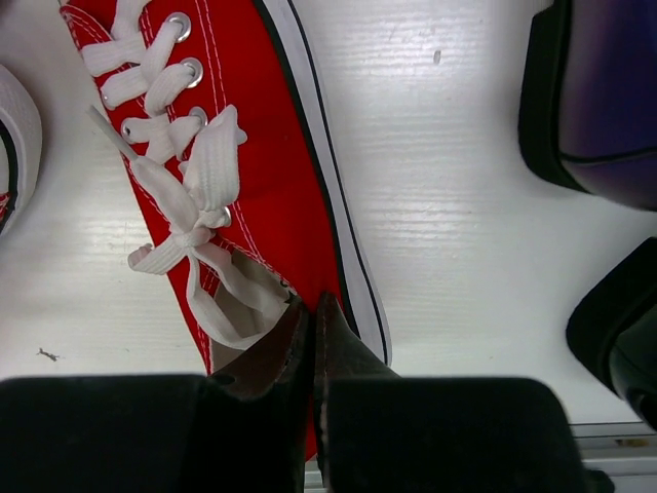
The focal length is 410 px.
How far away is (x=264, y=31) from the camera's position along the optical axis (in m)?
0.15

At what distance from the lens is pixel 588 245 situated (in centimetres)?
23.5

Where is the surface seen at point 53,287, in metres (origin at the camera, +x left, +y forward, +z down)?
(0.164, 0.238, 0.022)

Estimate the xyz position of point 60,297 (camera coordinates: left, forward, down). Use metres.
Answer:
(0.162, 0.241, 0.029)

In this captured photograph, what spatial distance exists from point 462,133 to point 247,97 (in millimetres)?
117

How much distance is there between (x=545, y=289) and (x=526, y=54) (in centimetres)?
13.3

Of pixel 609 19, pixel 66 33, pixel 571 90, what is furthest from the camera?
pixel 66 33

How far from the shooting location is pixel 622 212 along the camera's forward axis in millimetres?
228

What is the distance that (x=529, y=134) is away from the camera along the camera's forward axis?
20.4 centimetres

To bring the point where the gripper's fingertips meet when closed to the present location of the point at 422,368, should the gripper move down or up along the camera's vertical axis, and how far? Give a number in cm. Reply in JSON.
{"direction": "down", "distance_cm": 5.8}

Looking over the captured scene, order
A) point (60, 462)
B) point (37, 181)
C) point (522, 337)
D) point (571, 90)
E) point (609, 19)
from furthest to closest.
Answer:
1. point (522, 337)
2. point (37, 181)
3. point (571, 90)
4. point (609, 19)
5. point (60, 462)

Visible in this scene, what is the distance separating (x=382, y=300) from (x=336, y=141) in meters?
0.10

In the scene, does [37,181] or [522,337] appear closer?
[37,181]

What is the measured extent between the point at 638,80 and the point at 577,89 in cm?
2.7

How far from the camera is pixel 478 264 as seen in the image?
23.9 cm

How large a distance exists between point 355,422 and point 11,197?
0.23 metres

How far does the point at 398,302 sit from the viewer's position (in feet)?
0.81

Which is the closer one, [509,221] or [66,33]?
[66,33]

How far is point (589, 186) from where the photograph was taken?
0.575 ft

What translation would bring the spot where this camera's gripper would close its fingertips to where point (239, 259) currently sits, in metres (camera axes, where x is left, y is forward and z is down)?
(0.030, 0.009, -0.015)

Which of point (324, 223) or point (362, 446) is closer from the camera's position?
point (362, 446)

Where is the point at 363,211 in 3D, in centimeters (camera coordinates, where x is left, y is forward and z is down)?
(-1.8, 22.5, -2.1)

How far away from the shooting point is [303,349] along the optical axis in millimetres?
94

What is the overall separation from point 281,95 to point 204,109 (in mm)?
31

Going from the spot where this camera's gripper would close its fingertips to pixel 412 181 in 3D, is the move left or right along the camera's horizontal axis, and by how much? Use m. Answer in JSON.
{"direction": "right", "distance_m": 0.049}

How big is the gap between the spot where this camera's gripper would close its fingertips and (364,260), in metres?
0.09

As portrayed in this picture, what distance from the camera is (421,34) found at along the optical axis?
0.20m
